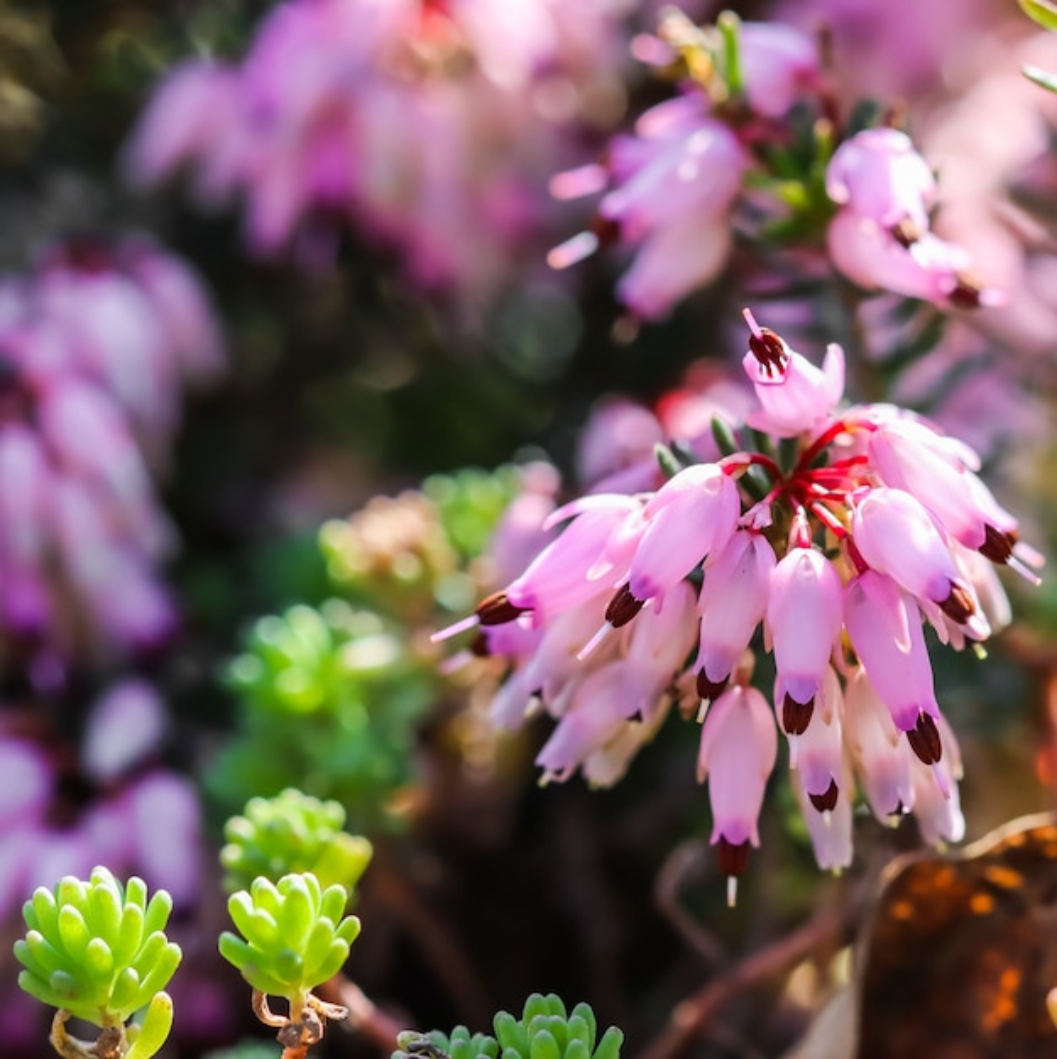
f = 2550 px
Estimate the distance that separates the bell-shaped pink flower at pixel (802,630) and the green succulent plant at pixel (327,713).
5.0 centimeters

Estimate the distance between the camera and the green succulent plant at pixel (327,713).
14.5 centimeters

Please compare the spot at pixel (399,29) and the flower cluster at pixel (782,572) and say which is nearer to the camera.
the flower cluster at pixel (782,572)

Guess how far the slender flower tube at pixel (736,768) is from the lens.
10.9 centimeters

Farther one, the bell-shaped pink flower at pixel (802,630) or the spot at pixel (1010,663)?
the spot at pixel (1010,663)

